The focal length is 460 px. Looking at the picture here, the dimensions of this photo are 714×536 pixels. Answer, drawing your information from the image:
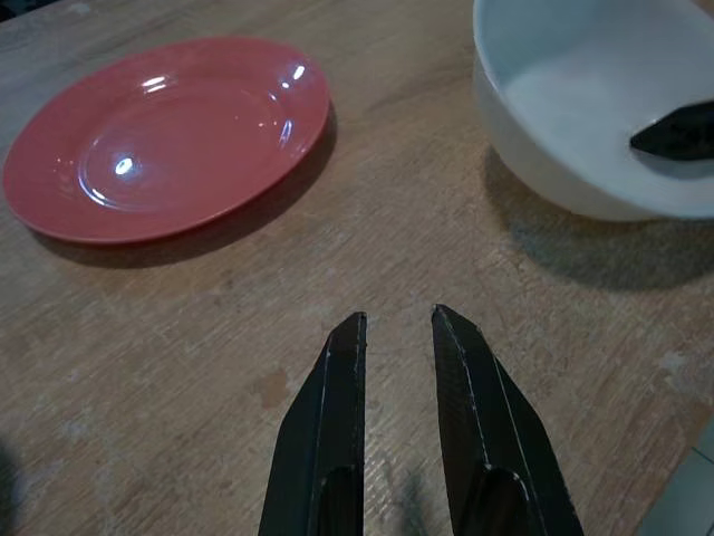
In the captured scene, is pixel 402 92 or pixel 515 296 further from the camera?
pixel 402 92

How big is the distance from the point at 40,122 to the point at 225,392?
0.856 ft

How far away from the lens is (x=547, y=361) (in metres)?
0.192

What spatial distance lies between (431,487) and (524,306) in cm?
8.9

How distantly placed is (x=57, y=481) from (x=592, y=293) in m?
0.238

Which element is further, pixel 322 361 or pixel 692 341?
pixel 692 341

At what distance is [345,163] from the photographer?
284mm

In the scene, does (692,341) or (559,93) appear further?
(559,93)

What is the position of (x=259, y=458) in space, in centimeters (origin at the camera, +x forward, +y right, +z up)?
(17.8, -4.1, -7.5)

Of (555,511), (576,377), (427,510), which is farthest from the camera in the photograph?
(576,377)

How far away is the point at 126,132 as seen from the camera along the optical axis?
327 mm

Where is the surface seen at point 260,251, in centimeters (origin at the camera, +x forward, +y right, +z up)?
(24.6, -5.5, 0.7)

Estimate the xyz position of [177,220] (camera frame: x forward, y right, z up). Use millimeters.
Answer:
(251, -102, 24)

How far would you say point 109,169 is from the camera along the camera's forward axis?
0.987ft

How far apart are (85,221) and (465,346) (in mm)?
250

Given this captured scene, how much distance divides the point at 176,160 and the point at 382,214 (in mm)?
145

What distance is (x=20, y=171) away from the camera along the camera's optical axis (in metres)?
0.290

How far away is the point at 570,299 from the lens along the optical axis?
0.686ft

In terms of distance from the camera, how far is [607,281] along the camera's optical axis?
213mm

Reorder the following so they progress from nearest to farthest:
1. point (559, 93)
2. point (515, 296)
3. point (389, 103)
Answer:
point (515, 296)
point (559, 93)
point (389, 103)

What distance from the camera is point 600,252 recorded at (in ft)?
0.735

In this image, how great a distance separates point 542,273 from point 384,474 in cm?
11.7

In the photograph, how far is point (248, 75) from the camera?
0.347 m
